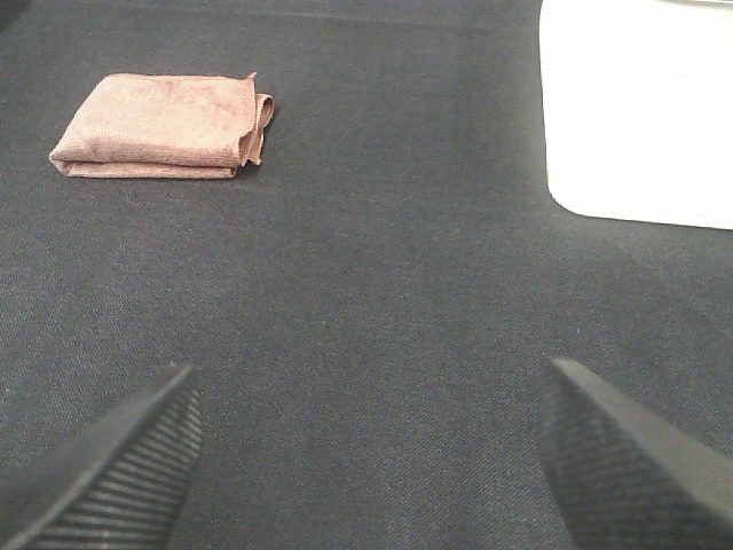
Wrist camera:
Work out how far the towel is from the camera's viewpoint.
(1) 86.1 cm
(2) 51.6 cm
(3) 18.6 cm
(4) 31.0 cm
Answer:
2
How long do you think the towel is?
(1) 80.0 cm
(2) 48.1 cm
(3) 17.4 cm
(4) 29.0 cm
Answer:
3
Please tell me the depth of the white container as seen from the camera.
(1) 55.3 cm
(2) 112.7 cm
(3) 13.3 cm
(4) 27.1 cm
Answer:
1
